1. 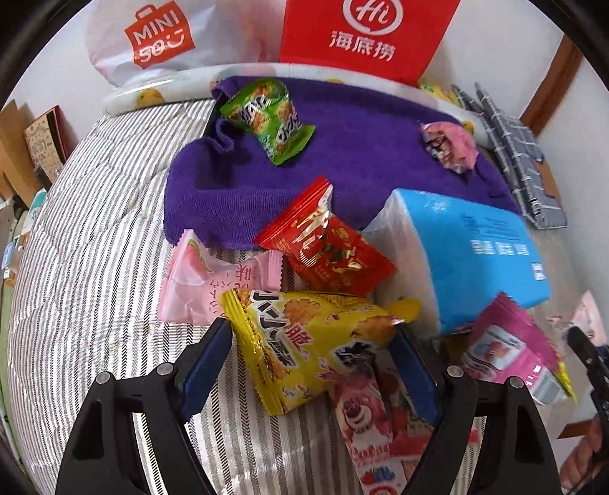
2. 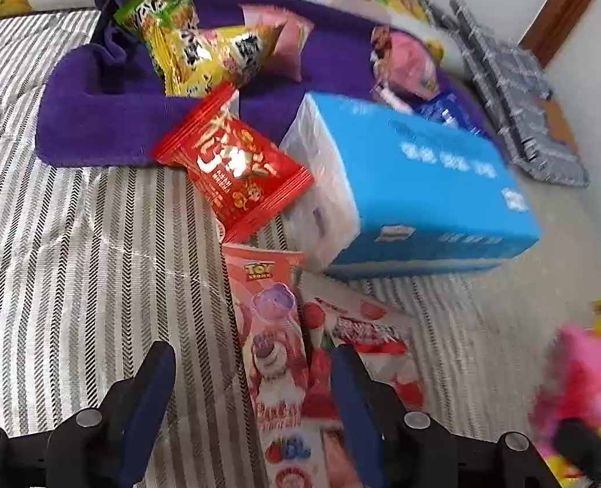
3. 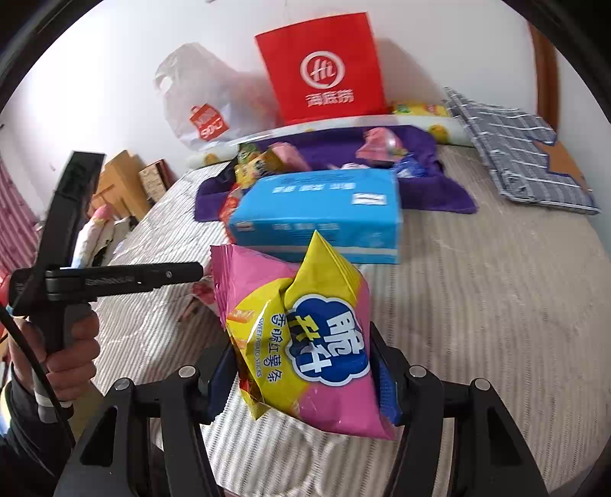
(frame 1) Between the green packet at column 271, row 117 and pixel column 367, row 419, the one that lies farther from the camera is the green packet at column 271, row 117.
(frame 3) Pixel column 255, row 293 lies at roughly 9.7 centimetres from the camera.
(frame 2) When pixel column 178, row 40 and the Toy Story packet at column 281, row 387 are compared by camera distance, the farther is pixel column 178, row 40.
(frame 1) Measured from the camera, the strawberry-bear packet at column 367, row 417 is 9.1 centimetres away.
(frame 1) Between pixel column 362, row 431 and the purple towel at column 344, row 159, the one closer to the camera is pixel column 362, row 431.
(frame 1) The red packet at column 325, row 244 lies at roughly 12.5 centimetres from the camera.
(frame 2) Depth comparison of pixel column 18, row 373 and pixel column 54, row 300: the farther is pixel column 54, row 300.
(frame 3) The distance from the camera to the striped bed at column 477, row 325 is 14.6 centimetres.
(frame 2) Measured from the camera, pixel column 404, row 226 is 14.4 centimetres away.
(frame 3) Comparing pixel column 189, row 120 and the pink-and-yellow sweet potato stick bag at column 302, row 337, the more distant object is pixel column 189, row 120.
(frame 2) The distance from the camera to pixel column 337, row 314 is 15.2 centimetres.
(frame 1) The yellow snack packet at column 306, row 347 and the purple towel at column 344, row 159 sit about 18.0 centimetres from each other.
